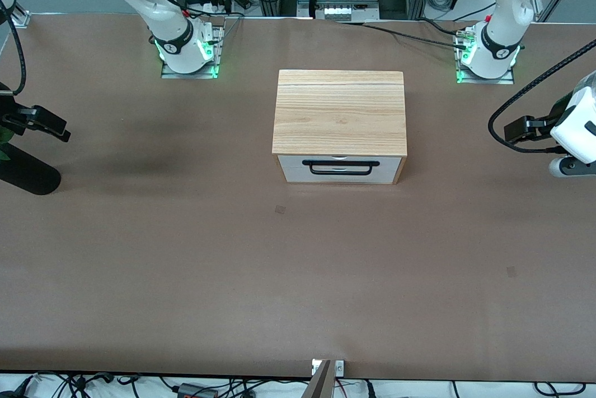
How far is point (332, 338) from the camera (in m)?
0.992
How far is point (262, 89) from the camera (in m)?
1.253
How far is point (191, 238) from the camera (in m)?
1.083
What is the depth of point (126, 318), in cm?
101.1
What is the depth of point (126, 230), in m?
1.091
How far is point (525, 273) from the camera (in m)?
1.046
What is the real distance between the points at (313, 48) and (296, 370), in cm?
104.2
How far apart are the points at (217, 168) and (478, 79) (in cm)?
93.2
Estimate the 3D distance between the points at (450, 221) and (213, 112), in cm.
84.5
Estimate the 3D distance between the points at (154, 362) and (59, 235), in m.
0.485
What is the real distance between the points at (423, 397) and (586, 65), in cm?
122.9
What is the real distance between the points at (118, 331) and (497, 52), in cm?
139.1
